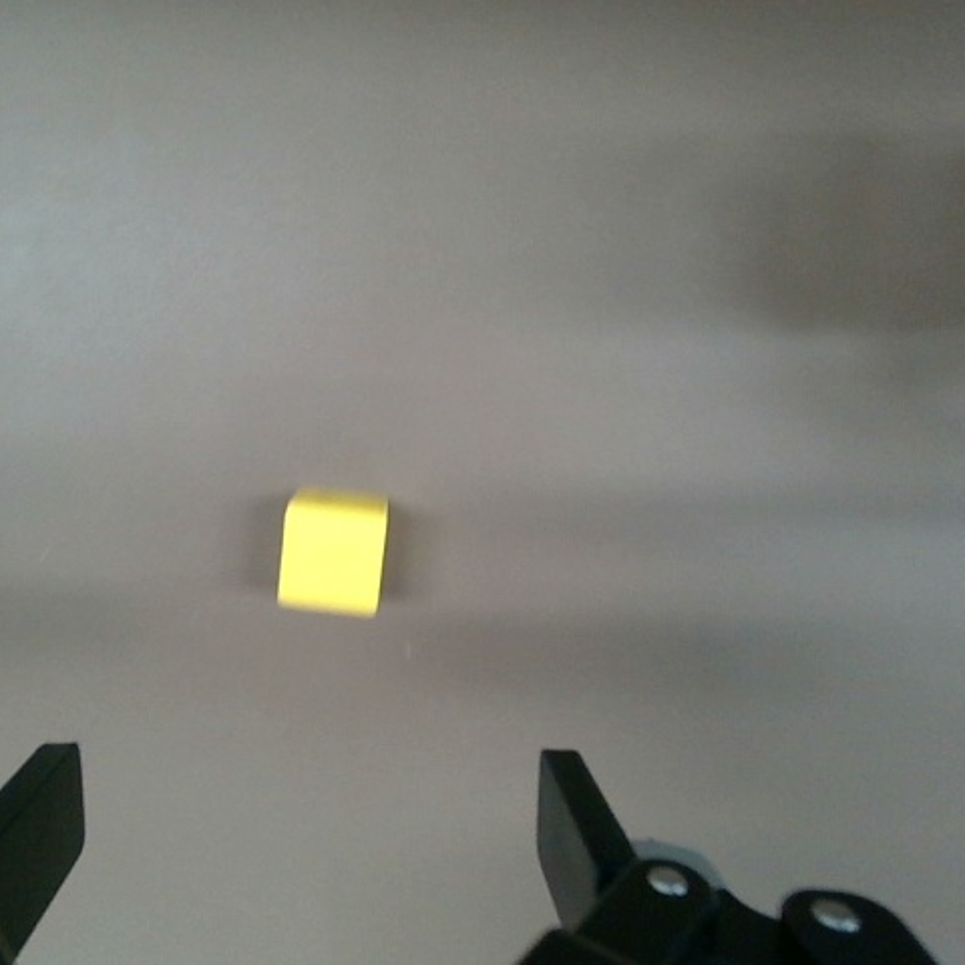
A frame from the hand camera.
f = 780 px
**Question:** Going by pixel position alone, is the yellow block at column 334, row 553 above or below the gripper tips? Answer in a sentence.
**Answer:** In the picture, the yellow block at column 334, row 553 is above the gripper tips.

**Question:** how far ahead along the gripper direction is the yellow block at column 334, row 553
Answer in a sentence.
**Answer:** Looking down the gripper's axis, the fingertips are behind the yellow block at column 334, row 553 by 22.0 centimeters.

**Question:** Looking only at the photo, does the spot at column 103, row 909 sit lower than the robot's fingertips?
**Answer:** Yes.

